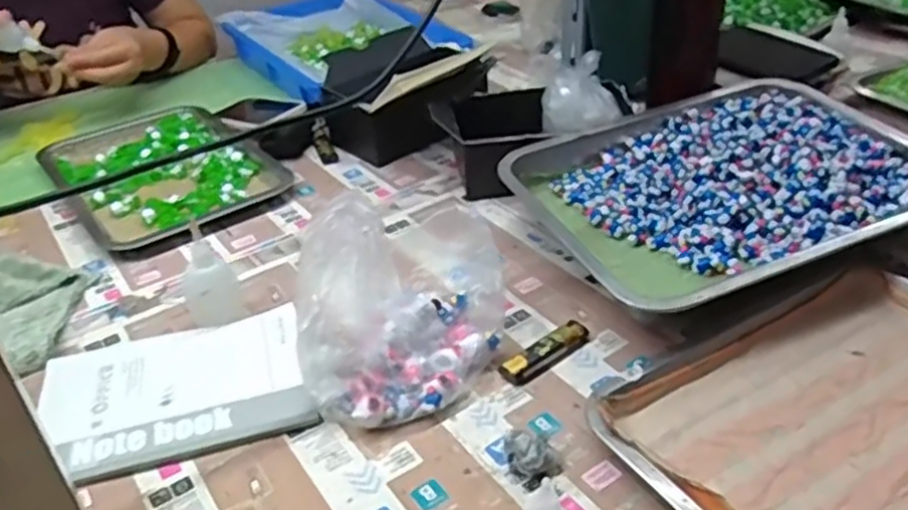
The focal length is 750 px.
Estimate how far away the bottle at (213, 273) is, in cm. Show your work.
Endpoints: (191, 222), (224, 324)
Physical span ≈ 9.0 cm
Span in the image = √((224 − 191)² + (324 − 222)²) = 107 px
Distance = focal length × physical span / span in the image = 750 × 9.0 / 107 = 63.1 cm
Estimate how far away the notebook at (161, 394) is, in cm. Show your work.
Endpoints: (43, 427), (298, 367)
Physical span ≈ 19.9 cm
Span in the image = √((298 − 43)² + (427 − 367)²) = 262 px
Distance = focal length × physical span / span in the image = 750 × 19.9 / 262 = 57.0 cm
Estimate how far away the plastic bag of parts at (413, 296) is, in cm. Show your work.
Endpoints: (358, 192), (358, 427)
Physical span ≈ 17.6 cm
Span in the image = 427 − 192 = 235 px
Distance = focal length × physical span / span in the image = 750 × 17.6 / 235 = 56.2 cm
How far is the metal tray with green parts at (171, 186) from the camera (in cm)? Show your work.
Endpoints: (37, 154), (294, 181)
Physical span ≈ 30.1 cm
Span in the image = √((294 − 37)² + (181 − 154)²) = 258 px
Distance = focal length × physical span / span in the image = 750 × 30.1 / 258 = 87.5 cm
